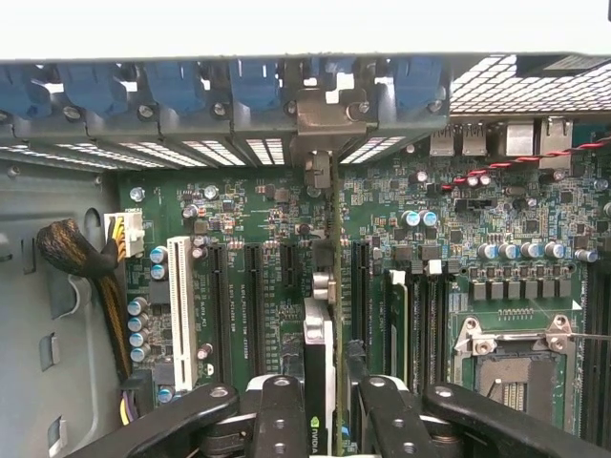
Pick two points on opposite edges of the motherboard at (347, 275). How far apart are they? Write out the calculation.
Actual span ≈ 27.6 cm
Edges: (126, 261), (587, 292)
Apparent span = √((587 − 126)² + (292 − 261)²) = 462 px
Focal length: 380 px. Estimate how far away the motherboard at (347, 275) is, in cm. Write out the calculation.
Distance from the camera = focal length × actual span ÷ apparent span = 380 × 27.6 ÷ 462 = 22.7 cm
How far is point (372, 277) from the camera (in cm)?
22.1
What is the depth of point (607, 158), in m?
0.22
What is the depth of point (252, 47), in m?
0.07
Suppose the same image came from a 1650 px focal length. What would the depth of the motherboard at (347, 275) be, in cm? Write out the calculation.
Distance from the camera = focal length × actual span ÷ apparent span = 1650 × 27.6 ÷ 462 = 98.6 cm
